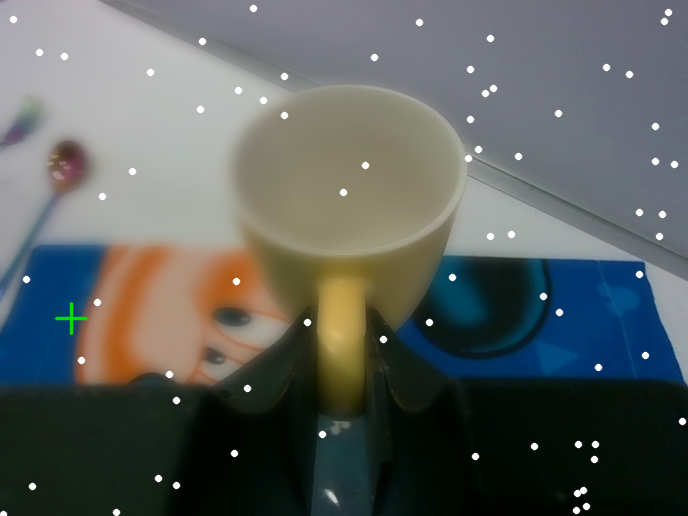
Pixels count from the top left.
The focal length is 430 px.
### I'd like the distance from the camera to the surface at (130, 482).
1.1 inches

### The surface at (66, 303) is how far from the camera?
14.2 inches

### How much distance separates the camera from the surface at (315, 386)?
4.3 inches

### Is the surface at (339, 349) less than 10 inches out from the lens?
yes

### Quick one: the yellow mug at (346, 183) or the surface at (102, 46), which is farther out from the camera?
the surface at (102, 46)

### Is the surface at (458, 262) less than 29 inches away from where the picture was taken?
yes

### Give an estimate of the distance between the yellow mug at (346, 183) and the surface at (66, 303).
11.9 inches

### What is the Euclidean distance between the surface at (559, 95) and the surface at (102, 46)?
21.6 inches

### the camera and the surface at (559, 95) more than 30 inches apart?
no

